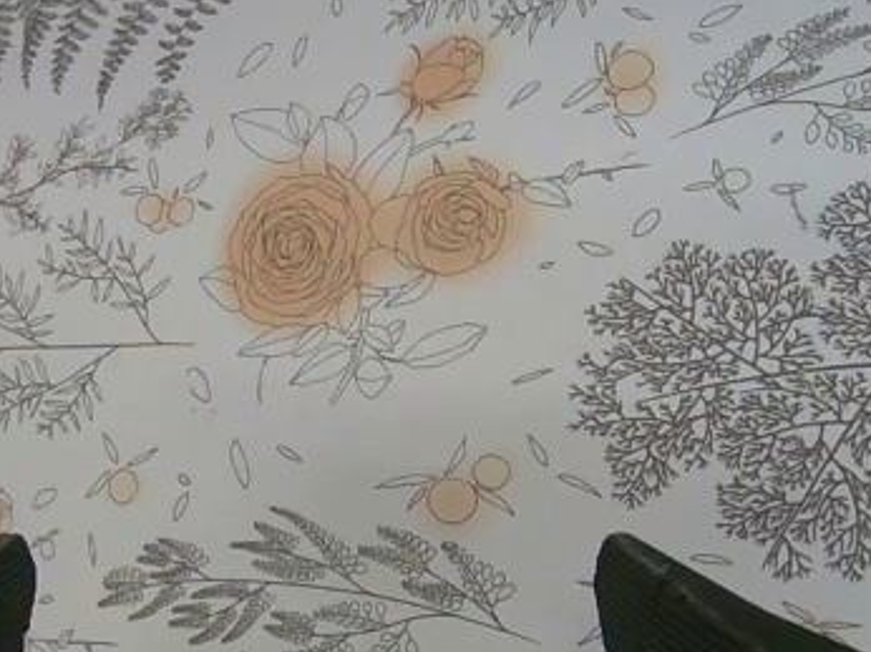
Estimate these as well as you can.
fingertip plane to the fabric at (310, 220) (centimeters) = 12.2
